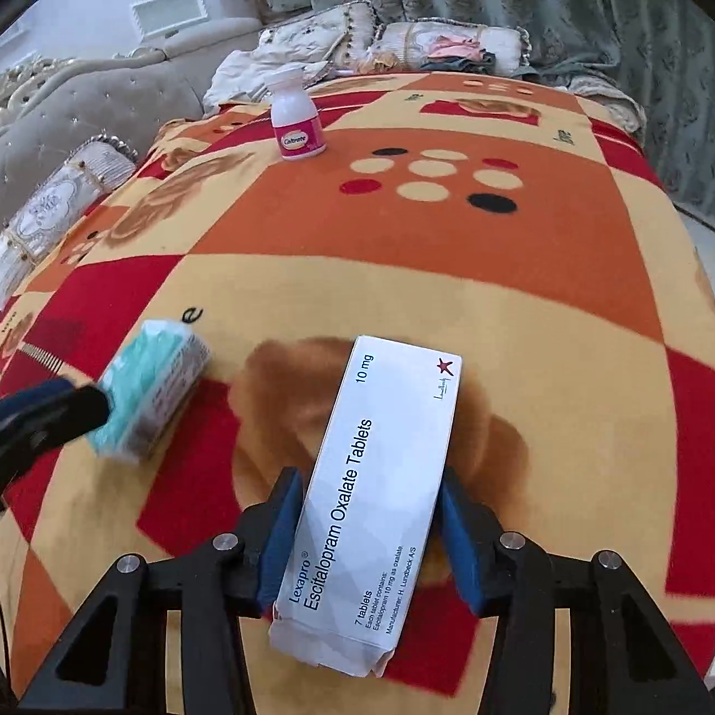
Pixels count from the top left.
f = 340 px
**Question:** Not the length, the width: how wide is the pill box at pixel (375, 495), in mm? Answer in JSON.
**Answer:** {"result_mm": 38}

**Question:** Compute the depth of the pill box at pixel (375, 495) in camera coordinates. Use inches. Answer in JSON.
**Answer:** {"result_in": 3.8}

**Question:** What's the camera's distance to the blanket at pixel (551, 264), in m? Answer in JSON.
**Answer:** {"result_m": 0.164}

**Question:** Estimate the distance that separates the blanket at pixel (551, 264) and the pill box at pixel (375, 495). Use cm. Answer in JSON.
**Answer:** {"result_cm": 16.2}

